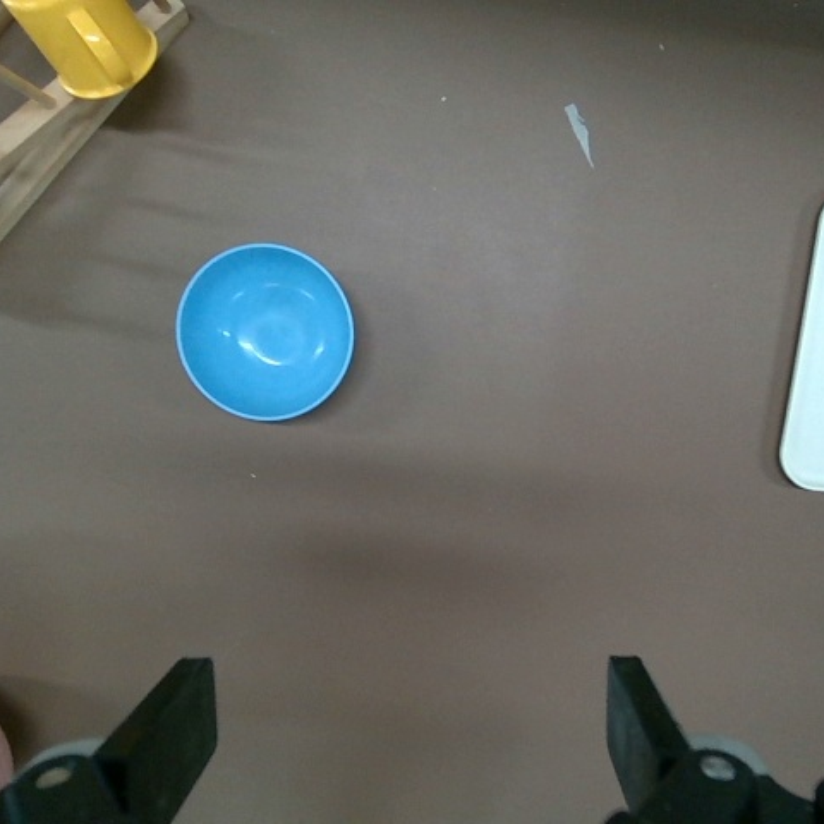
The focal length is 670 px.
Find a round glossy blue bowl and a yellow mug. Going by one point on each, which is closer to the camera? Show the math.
Round glossy blue bowl: pixel (265, 321), depth ≈ 54.2 cm
Yellow mug: pixel (100, 50), depth ≈ 43.5 cm
Depths: 43.5 < 54.2
Closer to the camera: yellow mug
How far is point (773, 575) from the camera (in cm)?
60.1
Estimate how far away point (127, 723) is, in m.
0.120
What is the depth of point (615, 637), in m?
0.602
